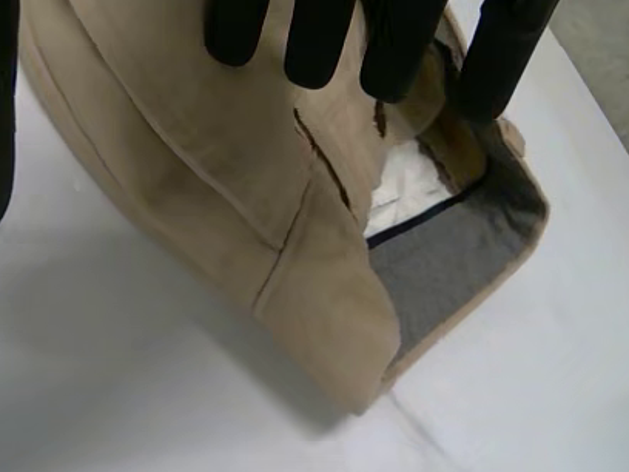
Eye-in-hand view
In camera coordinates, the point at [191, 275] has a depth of 185 mm.
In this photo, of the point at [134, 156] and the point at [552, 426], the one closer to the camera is the point at [134, 156].
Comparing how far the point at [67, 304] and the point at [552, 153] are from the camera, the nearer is the point at [67, 304].
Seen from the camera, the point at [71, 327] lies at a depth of 152 mm.
